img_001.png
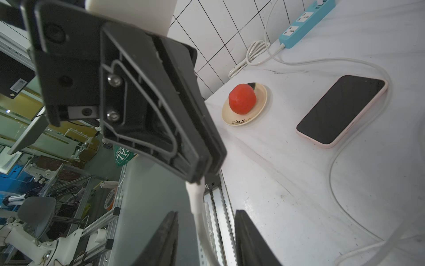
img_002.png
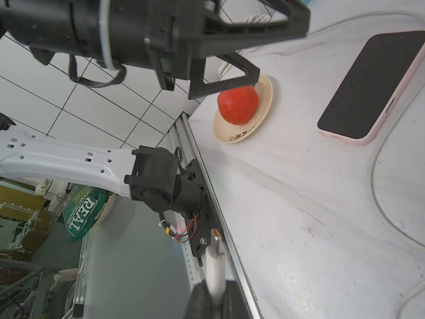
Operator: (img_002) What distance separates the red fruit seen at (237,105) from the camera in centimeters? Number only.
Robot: 41.9
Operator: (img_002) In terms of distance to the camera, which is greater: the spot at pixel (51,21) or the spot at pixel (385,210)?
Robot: spot at pixel (385,210)
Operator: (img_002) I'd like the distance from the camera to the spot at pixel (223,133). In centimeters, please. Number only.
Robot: 48.5
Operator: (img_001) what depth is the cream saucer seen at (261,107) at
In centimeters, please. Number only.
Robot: 41.1
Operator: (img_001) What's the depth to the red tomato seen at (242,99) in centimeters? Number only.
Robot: 41.0
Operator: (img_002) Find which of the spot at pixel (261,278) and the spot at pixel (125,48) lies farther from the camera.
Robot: spot at pixel (261,278)
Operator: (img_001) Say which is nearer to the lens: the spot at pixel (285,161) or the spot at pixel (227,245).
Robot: spot at pixel (227,245)
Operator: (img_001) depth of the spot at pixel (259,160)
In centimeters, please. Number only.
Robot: 35.2
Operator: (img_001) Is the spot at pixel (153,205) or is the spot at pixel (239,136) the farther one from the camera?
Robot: spot at pixel (153,205)
